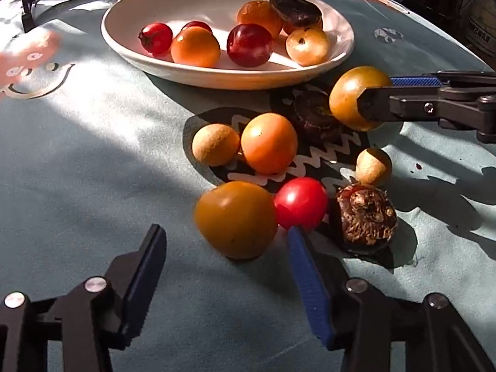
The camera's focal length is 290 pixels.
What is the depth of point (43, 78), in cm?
22.9
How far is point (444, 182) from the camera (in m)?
0.181
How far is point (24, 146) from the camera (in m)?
0.175
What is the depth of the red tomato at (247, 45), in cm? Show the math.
True size ~ 3.7 cm
Edge pixels: (226, 45), (272, 45)
Size in the image = 272 - 226 = 46 px
Distance = focal length * true size / size in the image = 290 * 3.7 / 46 = 23.3 cm
